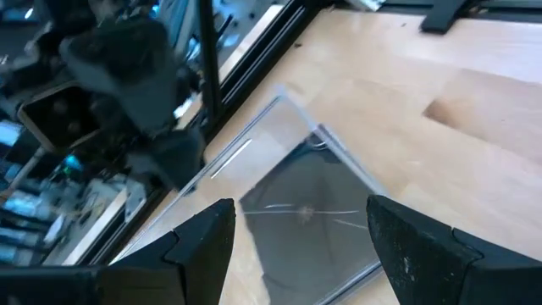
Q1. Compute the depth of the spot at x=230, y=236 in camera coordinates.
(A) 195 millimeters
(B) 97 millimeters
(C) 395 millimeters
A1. (B) 97 millimeters

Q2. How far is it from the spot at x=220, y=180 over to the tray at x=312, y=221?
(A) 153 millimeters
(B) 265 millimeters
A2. (A) 153 millimeters

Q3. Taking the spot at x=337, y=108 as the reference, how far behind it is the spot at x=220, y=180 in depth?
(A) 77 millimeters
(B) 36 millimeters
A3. (A) 77 millimeters

